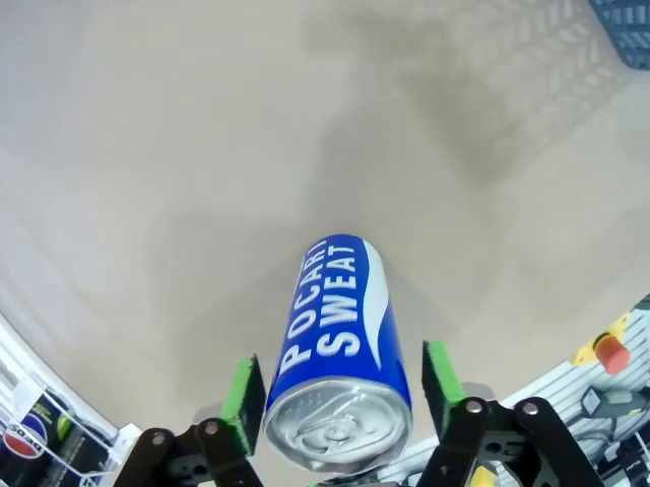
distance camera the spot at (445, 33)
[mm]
172 millimetres.
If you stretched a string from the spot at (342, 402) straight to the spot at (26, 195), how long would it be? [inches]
11.3 inches.
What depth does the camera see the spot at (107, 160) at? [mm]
207 millimetres.
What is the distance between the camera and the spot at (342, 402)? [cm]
10.4 centimetres.
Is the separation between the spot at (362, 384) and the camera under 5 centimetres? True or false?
False.
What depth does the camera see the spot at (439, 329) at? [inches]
10.0 inches.
